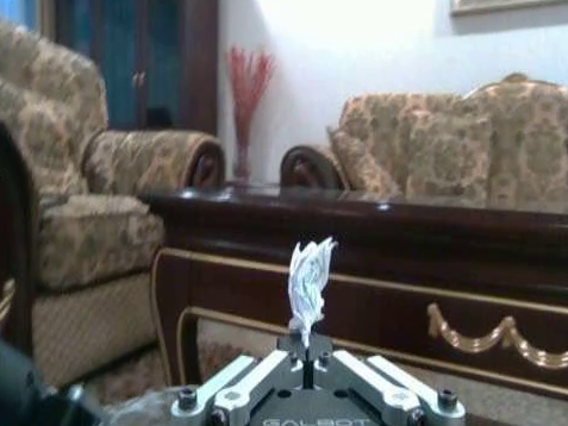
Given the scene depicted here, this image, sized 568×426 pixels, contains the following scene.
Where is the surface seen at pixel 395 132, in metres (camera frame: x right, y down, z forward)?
(0.665, -0.358, 2.293)

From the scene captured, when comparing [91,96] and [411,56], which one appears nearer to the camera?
[91,96]

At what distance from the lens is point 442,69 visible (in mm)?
2487

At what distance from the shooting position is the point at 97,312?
1224mm

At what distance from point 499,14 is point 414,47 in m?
0.499

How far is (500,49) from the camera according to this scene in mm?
2344

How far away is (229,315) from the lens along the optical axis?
2.621 feet

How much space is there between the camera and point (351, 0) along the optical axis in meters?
2.726

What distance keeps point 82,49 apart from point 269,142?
1760 mm

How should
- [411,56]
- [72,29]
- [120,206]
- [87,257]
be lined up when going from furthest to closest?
1. [72,29]
2. [411,56]
3. [120,206]
4. [87,257]

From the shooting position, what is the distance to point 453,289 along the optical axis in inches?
24.37

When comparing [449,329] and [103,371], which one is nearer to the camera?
[449,329]

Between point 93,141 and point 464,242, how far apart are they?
1.727m

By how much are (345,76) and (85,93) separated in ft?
5.572

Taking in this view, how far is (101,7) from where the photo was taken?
10.598 ft

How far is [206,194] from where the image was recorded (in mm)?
780

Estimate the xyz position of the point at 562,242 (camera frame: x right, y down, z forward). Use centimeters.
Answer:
(39.1, 3.1, 53.7)

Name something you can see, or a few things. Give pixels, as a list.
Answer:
- small crumpled white paper (310, 284)
